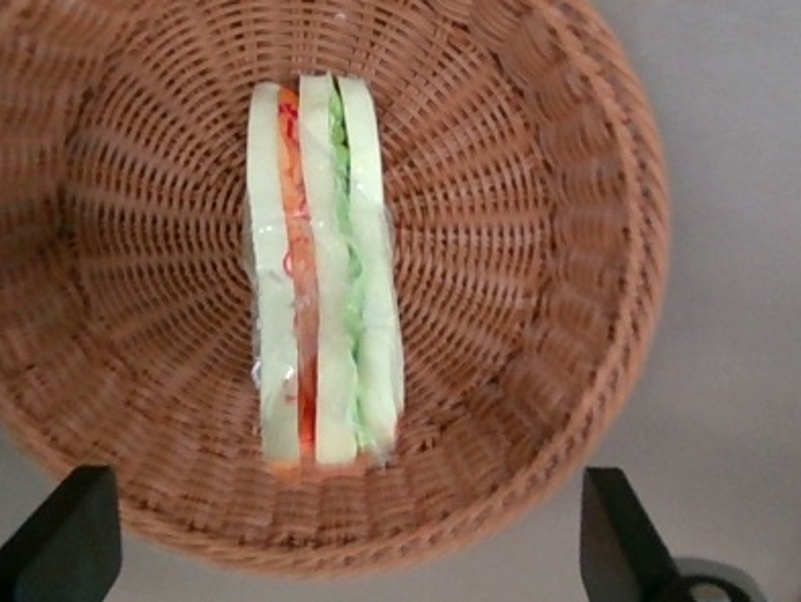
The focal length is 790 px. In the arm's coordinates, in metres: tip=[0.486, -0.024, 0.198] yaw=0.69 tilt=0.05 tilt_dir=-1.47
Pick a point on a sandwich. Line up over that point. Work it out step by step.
Sandwich: at (325, 274)
Where the gripper would land: (391, 288)
Offset right in the picture ≈ -0.023 m
Offset up in the picture ≈ 0.008 m
Picture right, in the arm's axes = (cos(yaw), sin(yaw)) = (cos(0.69), sin(0.69)) = (0.771, 0.637)
Picture up, in the arm's axes = (-sin(yaw), cos(yaw)) = (-0.637, 0.771)
Move = offset right × picture right + offset up × picture up = -0.023 × (0.771, 0.637) + 0.008 × (-0.637, 0.771) = (-0.023, -0.008) m
Goal = tip + move = (0.486, -0.024) + (-0.023, -0.008) = (0.463, -0.032) m
Length of the move = √((-0.023)² + (-0.008)²) = 0.024 m
Lined up to begin with (within 0.02 m)? 0.024 ≥ 0.02, so no
